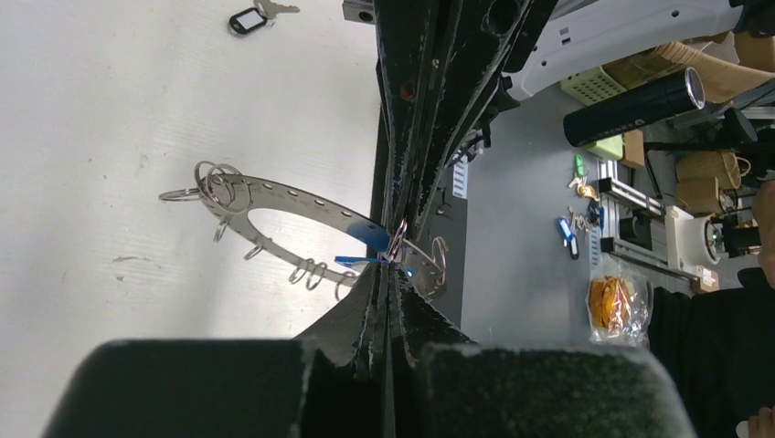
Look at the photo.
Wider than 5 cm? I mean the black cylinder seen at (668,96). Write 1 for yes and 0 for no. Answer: 1
